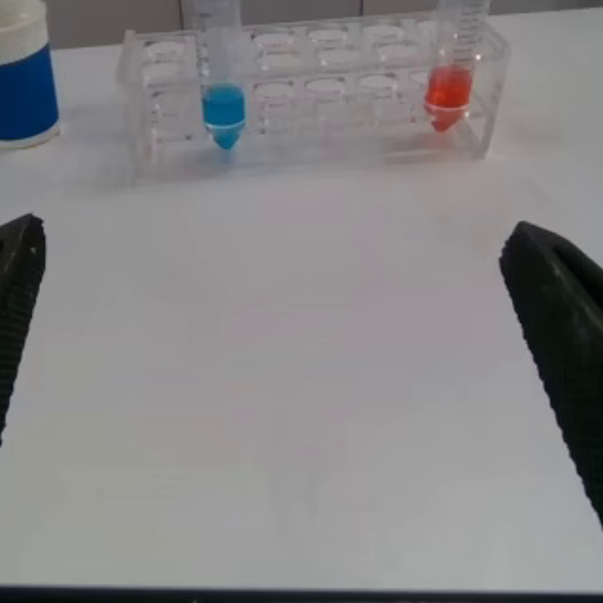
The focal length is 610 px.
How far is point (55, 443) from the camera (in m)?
0.265
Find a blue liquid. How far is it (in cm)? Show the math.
Pixel: (223, 114)
Opposite edges: (223, 84), (223, 148)
Size in the image = 148 - 84 = 64 px
Actual size ~ 4.2 cm
Distance from the camera = focal length * actual size / size in the image = 610 * 4.2 / 64 = 40.0 cm
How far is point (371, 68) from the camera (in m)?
0.386
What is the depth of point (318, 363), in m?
0.287
